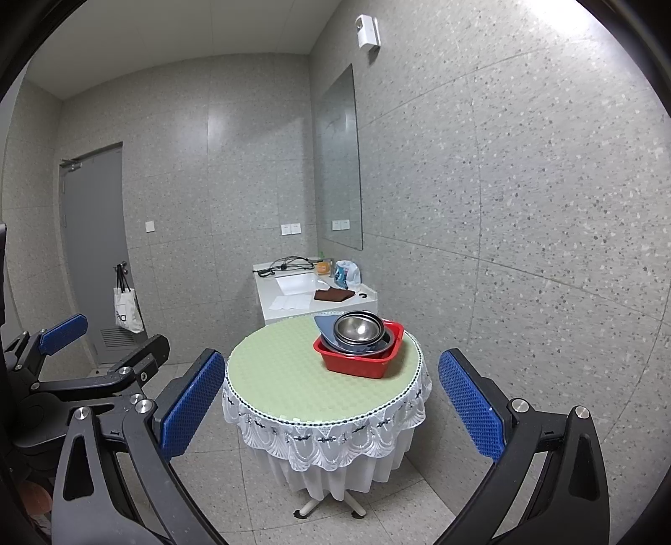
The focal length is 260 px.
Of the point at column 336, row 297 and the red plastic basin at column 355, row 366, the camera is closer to the red plastic basin at column 355, row 366.
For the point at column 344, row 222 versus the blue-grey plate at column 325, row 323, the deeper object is the point at column 344, row 222.
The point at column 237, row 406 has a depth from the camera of 0.57 m.
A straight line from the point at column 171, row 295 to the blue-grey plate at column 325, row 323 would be 1.87 m long.
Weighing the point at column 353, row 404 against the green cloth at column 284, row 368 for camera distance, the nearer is the point at column 353, row 404.
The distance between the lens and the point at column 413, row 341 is 0.76 m.
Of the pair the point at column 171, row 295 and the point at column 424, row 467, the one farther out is the point at column 171, row 295.
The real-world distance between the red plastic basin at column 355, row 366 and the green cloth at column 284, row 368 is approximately 0.20 m.
